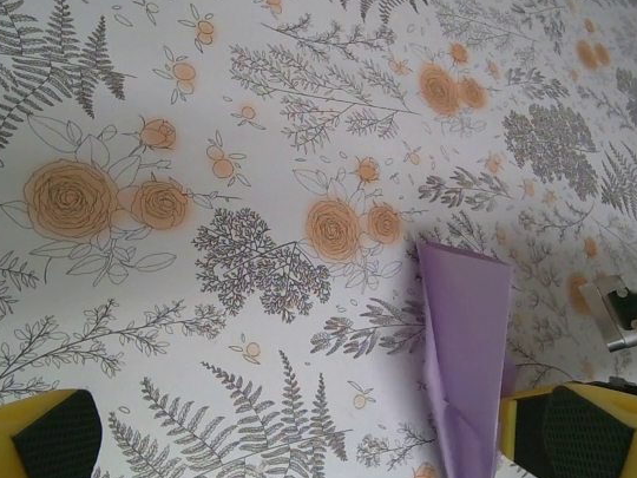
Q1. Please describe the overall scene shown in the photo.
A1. The photo shows a pale surface printed with line-drawn ferns, sprigs and roses. A folded purple item stands near the right-hand jaw of a gripper, whose yellow and black jaws appear in the lower corners. A metallic-looking object is partly visible at the right edge.

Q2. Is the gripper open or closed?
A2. The gripper is open, with its two jaws set well apart.

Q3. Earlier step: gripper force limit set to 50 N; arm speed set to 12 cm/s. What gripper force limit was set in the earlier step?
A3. 50 N.

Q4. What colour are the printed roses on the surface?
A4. Pale orange or peach.

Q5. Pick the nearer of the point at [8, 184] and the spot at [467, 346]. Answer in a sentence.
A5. I'd say the point at [8, 184].

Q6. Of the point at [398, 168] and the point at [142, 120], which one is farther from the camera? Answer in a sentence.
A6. The point at [398, 168] sits farther back.

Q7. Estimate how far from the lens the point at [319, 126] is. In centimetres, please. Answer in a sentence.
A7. Its depth is about 30.6cm.

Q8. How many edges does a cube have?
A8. A cube has twelve edges.

